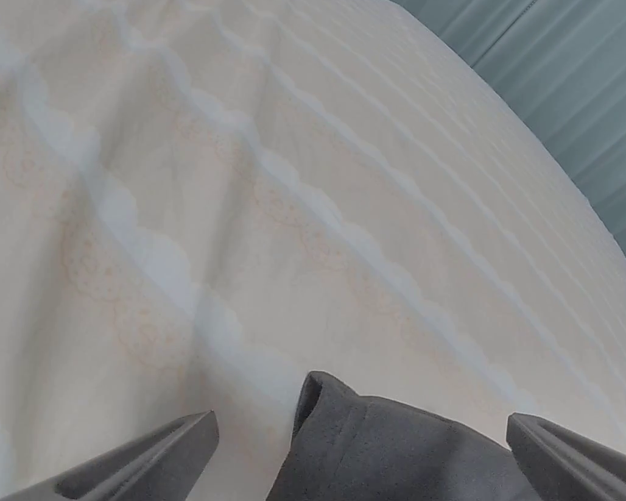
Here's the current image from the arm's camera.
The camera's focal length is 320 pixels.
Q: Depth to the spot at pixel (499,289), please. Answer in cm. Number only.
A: 20.4
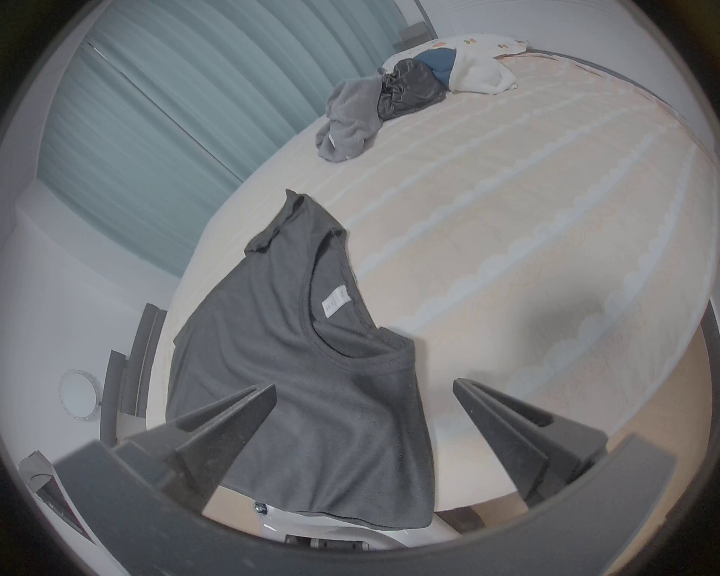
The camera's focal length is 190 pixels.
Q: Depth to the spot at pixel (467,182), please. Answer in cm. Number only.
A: 17.6
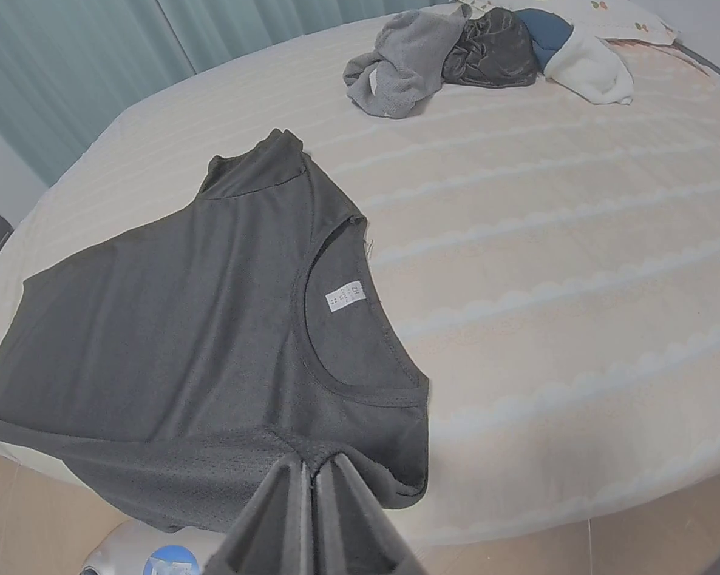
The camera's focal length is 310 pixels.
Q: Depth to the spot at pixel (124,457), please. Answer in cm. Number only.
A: 15.6
